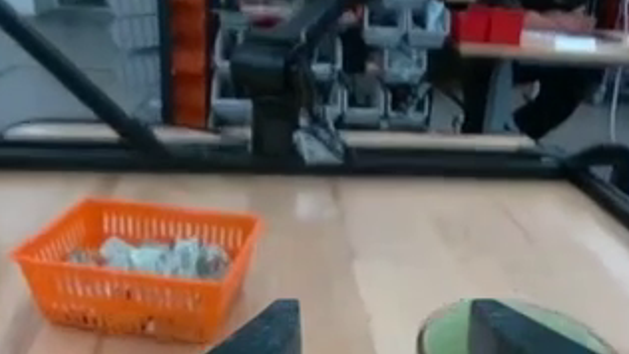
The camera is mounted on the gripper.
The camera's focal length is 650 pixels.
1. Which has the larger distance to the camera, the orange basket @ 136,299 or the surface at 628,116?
the surface at 628,116
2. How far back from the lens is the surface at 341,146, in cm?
The depth is 76 cm.
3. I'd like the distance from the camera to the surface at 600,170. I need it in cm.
That's 79 cm.
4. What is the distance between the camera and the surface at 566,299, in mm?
Its depth is about 522 mm.
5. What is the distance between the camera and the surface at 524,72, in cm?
I'd say 279 cm.
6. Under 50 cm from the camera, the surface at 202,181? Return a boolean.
false
